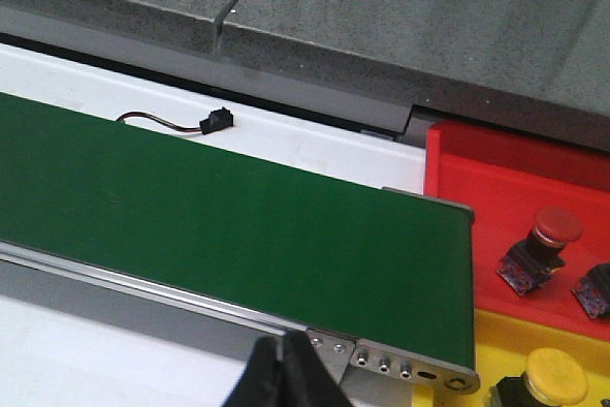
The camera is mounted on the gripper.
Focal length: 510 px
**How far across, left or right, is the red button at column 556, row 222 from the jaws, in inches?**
8.6 inches right

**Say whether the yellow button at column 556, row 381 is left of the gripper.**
no

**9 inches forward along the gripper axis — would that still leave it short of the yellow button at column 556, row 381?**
no

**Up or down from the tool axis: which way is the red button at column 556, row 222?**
down

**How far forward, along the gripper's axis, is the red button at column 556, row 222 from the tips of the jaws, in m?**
approximately 0.293 metres

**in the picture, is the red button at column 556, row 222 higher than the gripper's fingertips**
yes

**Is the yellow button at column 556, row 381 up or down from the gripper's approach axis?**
down

